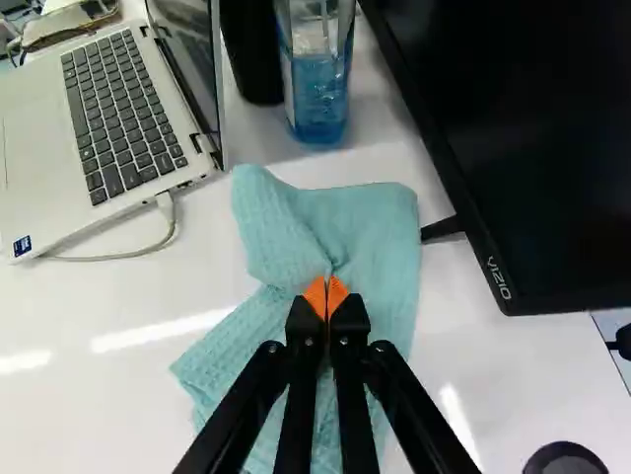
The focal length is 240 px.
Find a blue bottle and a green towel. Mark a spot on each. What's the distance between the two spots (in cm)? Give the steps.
Blue bottle: at (316, 29), depth ≈ 18.4 cm
Green towel: at (356, 232), depth ≈ 22.1 cm
Offset across the image ≈ 16.4 cm
Depth offset = 22.1 - 18.4 = 3.7 cm
Straight-line distance = √(offset across the image² + depth offset²) = √(16.4² + 3.7²) = 16.8 cm
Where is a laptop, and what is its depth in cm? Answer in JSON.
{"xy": [112, 118], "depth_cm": 27.3}
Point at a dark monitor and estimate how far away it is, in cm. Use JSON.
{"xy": [516, 86], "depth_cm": 13.1}
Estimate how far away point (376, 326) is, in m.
0.201
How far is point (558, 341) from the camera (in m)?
0.210
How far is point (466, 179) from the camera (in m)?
0.187
